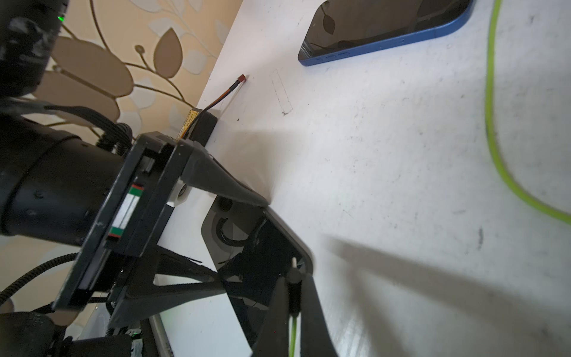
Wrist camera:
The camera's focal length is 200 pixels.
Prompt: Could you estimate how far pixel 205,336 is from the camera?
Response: 17.6 centimetres

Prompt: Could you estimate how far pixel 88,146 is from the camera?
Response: 14.3 centimetres

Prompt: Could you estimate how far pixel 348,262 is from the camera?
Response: 11.8 centimetres

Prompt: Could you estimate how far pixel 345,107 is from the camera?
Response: 15.8 centimetres

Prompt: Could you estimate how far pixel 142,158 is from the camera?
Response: 12.5 centimetres

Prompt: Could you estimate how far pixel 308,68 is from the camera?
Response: 21.3 centimetres

